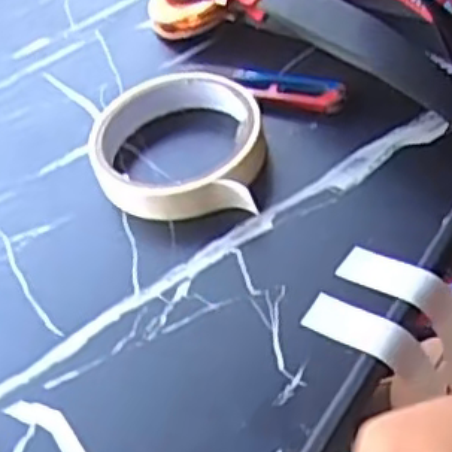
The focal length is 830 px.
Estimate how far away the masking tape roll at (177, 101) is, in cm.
43.2
